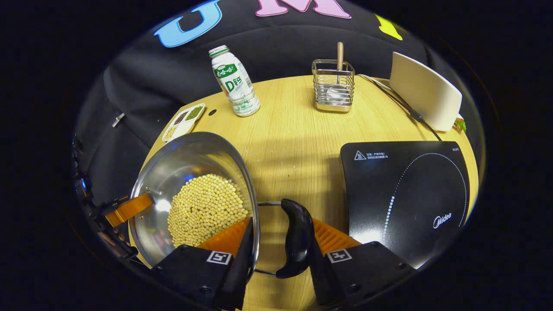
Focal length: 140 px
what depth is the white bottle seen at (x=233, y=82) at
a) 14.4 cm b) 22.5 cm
b
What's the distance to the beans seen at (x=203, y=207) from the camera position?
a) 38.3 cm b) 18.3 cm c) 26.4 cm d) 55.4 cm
b
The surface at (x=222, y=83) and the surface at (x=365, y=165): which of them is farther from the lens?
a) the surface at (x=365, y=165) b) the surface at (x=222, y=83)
b
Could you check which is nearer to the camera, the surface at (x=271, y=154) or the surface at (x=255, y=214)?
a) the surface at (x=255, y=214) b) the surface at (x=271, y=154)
a
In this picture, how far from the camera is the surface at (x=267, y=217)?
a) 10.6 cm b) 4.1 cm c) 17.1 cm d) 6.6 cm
c
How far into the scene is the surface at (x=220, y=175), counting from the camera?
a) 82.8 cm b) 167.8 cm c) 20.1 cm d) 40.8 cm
c
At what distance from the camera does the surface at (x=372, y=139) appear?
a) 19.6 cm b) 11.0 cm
a
